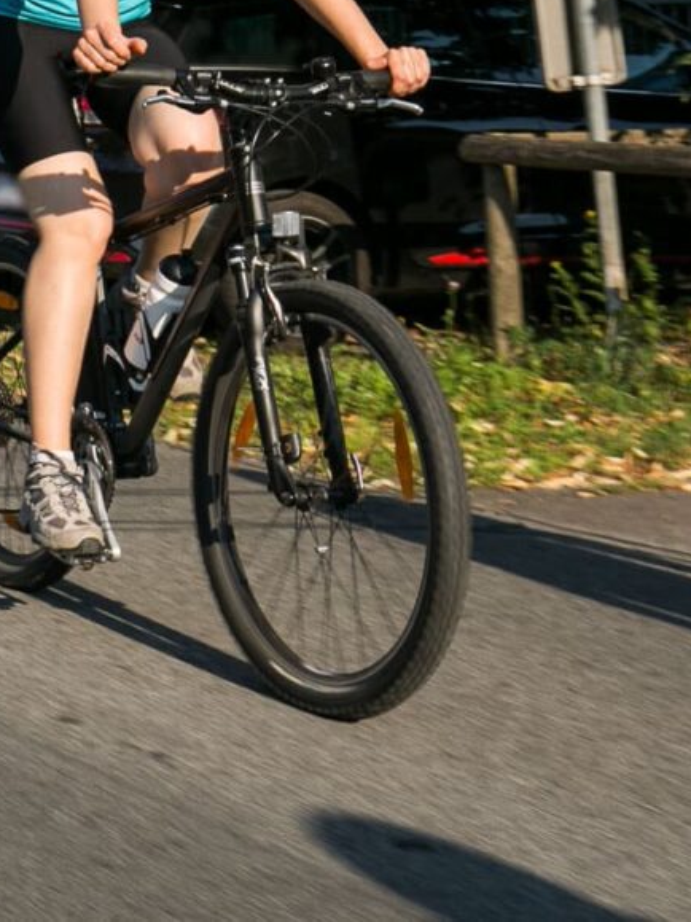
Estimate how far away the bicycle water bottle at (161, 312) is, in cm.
498.8
